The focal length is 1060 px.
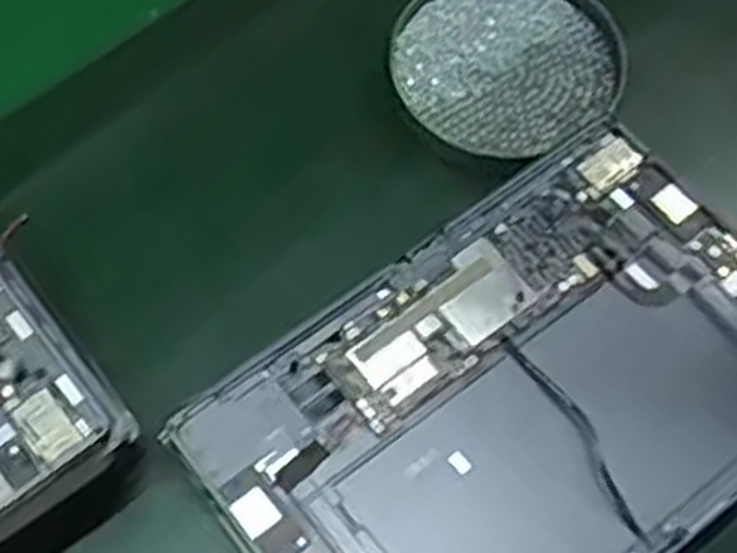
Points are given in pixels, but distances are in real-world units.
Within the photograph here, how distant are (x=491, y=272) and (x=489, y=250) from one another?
0.011 meters

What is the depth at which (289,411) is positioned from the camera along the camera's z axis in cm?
45.6

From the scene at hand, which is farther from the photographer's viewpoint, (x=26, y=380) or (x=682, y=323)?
(x=682, y=323)

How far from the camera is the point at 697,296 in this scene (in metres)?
0.492

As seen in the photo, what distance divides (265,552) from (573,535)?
0.415 ft

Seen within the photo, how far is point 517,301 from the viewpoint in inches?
19.22

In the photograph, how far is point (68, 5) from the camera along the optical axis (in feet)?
2.354

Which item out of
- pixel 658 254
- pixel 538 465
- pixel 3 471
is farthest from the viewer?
pixel 658 254

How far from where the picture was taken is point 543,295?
49.1 centimetres

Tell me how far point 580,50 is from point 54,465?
1.194 ft

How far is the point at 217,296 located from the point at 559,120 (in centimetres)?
20.7

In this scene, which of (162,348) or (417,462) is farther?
(162,348)

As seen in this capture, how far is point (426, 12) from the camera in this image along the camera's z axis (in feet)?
1.982

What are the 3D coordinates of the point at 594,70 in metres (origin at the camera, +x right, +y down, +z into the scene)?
(0.124, -0.113, 0.598)

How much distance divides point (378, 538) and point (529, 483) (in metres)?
0.068

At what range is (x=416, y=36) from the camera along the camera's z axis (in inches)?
23.31

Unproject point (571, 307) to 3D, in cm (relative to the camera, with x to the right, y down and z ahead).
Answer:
(9.2, 1.4, 48.6)

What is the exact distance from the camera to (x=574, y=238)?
0.509 metres

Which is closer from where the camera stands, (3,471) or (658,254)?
(3,471)

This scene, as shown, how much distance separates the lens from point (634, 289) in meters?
0.496

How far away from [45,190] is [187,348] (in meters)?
0.113

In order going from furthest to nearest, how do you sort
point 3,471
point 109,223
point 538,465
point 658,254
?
point 109,223
point 658,254
point 538,465
point 3,471

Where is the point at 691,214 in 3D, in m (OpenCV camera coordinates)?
(0.153, -0.029, 0.515)
